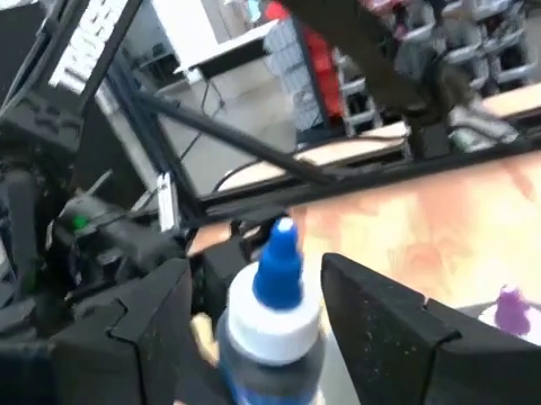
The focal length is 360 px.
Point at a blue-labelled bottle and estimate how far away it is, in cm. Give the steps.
Location: (269, 336)
Edges: (225, 311), (320, 311)
Apparent size = 320 - 225 = 95 px
Real size ≈ 2.8 cm
Depth = focal length · real size / apparent size = 360 · 2.8 / 95 = 10.6 cm
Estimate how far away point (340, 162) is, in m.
0.541
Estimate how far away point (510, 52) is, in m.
1.680
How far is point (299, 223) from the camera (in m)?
0.497
